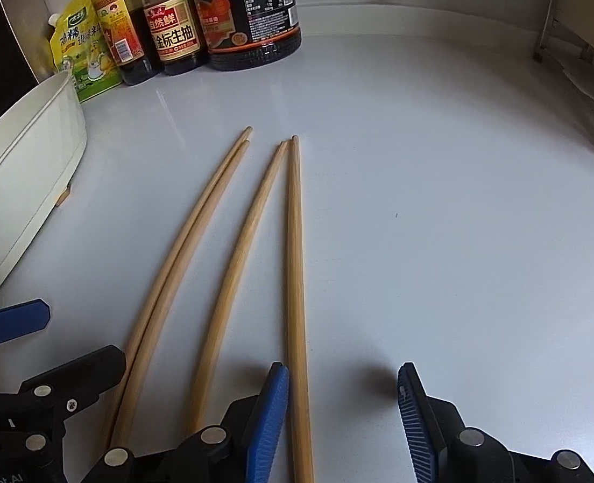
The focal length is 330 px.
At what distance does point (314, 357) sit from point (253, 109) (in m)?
0.200

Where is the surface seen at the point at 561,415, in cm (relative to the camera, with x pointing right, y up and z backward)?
(11.0, -6.9, -9.1)

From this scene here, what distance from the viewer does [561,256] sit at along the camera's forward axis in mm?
135

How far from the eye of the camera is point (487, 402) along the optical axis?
10.3 centimetres

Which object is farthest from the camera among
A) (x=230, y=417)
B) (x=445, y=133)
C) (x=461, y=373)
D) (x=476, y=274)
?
(x=445, y=133)

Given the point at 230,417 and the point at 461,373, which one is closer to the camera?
the point at 230,417

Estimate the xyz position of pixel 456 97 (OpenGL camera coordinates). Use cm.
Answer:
(12.3, 12.3, -23.1)

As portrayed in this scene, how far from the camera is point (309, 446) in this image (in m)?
0.107

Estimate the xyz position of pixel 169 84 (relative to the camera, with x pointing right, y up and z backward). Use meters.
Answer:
(-0.148, 0.182, -0.329)

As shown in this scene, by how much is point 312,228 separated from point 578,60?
0.409m

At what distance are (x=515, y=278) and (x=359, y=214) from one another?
8.6 centimetres

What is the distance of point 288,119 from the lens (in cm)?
23.3

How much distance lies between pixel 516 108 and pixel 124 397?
1.096 ft

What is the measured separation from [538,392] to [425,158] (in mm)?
146

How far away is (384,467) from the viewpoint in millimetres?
97

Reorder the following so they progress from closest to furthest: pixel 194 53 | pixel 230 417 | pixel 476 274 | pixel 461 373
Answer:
1. pixel 230 417
2. pixel 461 373
3. pixel 476 274
4. pixel 194 53

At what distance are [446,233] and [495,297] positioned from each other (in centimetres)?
4.1

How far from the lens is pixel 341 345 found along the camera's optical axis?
0.129 meters

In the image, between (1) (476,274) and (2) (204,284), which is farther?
(2) (204,284)

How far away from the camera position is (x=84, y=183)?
24.4 centimetres

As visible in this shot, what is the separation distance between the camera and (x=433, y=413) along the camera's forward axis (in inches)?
3.06

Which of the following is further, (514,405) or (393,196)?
(393,196)

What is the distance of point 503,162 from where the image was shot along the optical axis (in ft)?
0.590
